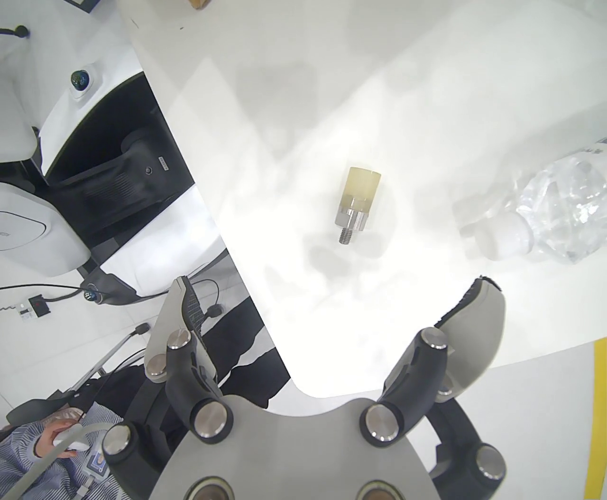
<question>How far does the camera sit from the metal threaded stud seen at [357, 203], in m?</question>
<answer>0.186</answer>
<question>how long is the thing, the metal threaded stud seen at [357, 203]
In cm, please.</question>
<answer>6.5</answer>
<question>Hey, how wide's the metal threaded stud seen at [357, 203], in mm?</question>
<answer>26</answer>
